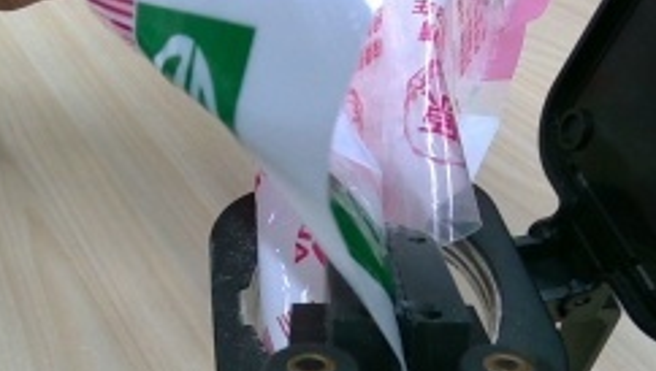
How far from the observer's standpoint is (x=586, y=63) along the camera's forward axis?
0.462 ft

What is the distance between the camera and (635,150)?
12.6 cm

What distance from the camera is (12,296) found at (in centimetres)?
22.9

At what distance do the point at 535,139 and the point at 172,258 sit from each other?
0.612ft

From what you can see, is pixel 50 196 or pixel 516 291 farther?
pixel 50 196

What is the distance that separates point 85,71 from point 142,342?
0.189m

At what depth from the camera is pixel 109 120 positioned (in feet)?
1.014

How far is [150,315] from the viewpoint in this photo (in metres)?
0.223

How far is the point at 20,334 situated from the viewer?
217mm

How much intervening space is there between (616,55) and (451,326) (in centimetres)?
8.7

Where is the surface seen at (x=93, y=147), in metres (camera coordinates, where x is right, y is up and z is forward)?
(-0.116, 0.018, 0.294)

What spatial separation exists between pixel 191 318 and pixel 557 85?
0.152 m

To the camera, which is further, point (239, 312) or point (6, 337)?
point (6, 337)

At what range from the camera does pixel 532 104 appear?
0.321 metres

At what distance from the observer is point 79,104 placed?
31.9cm

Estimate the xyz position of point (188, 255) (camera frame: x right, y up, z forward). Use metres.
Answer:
(-0.058, -0.030, 0.244)

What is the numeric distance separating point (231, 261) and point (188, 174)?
16.2 cm

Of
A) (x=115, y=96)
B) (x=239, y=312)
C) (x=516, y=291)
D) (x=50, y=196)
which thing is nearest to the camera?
(x=239, y=312)

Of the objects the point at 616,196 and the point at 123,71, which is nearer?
the point at 616,196

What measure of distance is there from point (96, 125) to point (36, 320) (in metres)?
0.119

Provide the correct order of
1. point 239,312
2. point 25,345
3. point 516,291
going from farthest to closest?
1. point 25,345
2. point 516,291
3. point 239,312

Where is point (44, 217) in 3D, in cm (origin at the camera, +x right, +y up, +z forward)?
(-12.6, -1.5, 26.0)

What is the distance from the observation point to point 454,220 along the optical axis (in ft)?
0.420
